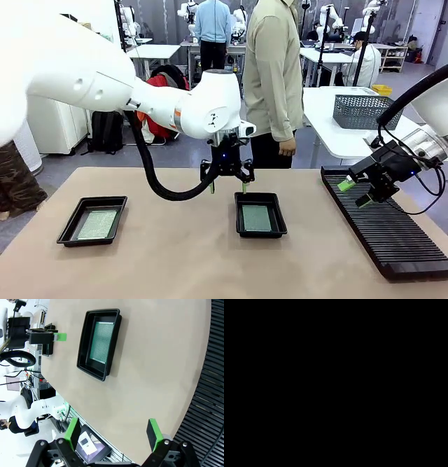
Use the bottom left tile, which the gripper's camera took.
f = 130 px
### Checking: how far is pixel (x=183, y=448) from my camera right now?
Approximately 0.082 m.

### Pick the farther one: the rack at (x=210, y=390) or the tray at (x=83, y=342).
The tray.

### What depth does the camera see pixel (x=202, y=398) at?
Approximately 0.177 m.

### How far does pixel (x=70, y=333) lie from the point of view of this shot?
Approximately 0.478 m.

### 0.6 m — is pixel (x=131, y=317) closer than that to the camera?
Yep.

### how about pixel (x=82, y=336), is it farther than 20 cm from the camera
Yep.

